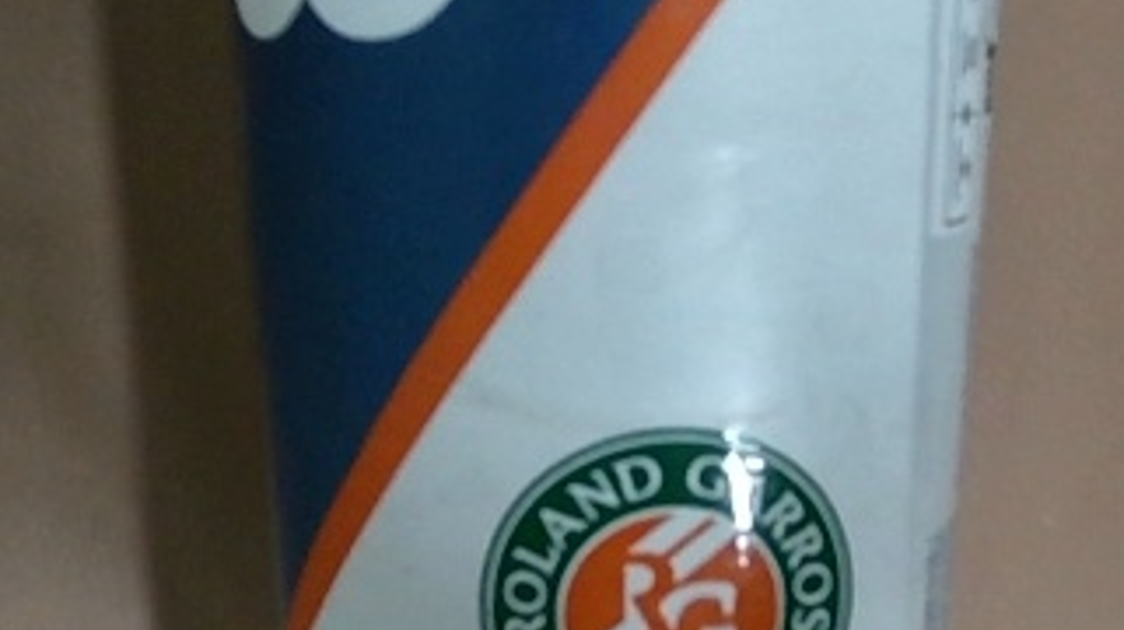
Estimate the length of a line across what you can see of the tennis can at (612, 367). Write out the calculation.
Actual size ≈ 6.0 cm
Edges: (271, 367), (964, 367)
Apparent size = 964 − 271 = 693 px
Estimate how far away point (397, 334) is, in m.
0.105
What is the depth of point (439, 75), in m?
0.099
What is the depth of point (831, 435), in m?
0.109
